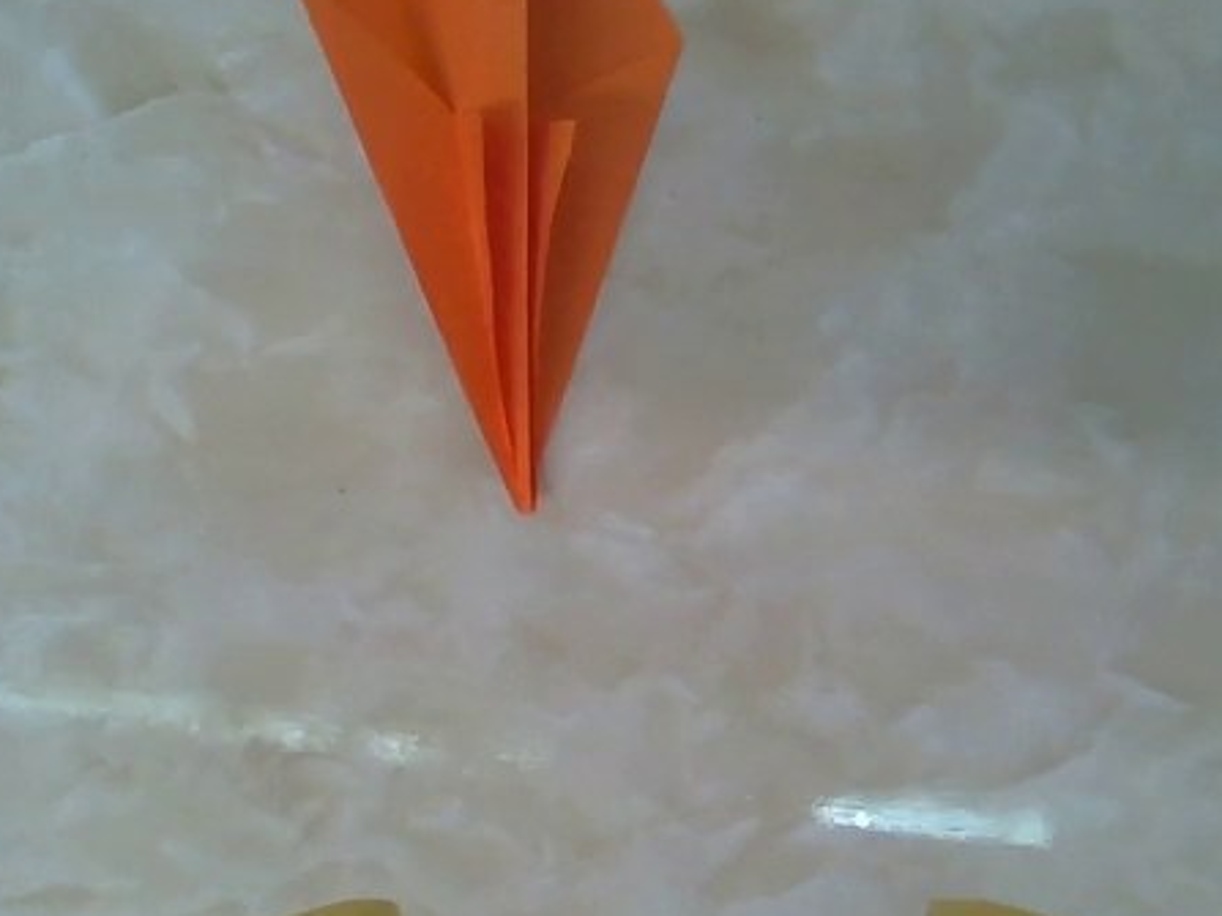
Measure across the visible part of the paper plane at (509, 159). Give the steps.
Actual size ≈ 7.7 cm
Endpoints: (388, 210), (666, 94)
Apparent size = √((666 − 388)² + (210 − 94)²) = 301 px
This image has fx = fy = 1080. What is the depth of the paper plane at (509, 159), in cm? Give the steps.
Distance from the camera = focal length × actual size ÷ apparent size = 1080 × 7.7 ÷ 301 = 27.6 cm
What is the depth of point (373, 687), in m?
0.256
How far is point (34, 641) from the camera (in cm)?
25.5
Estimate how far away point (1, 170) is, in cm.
27.0
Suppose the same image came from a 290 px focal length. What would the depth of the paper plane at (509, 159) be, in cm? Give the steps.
Distance from the camera = focal length × actual size ÷ apparent size = 290 × 7.7 ÷ 301 = 7.4 cm
